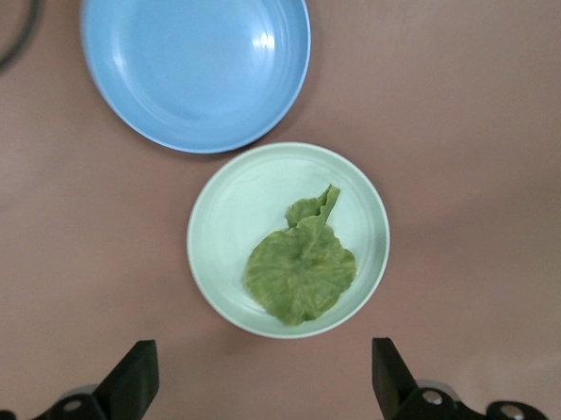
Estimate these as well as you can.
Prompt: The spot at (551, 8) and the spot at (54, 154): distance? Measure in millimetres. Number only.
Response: 451

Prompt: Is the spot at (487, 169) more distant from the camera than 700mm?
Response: No

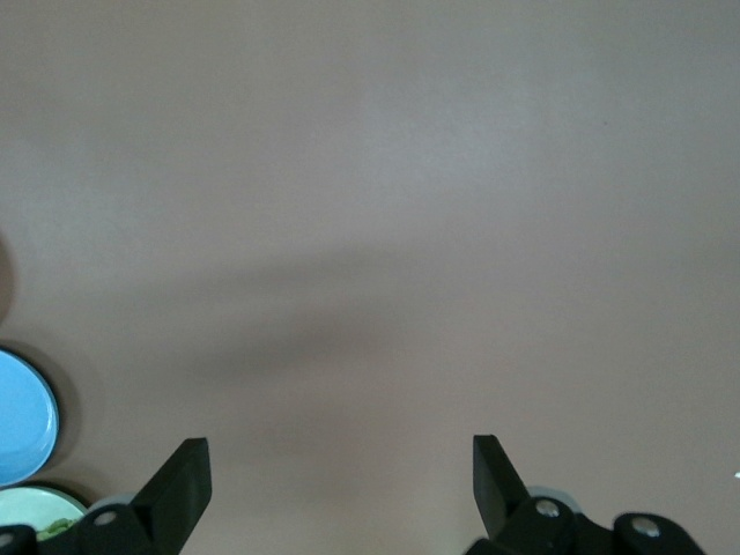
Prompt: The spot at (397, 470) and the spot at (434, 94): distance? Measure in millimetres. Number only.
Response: 489

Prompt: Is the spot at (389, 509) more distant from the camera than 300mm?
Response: Yes

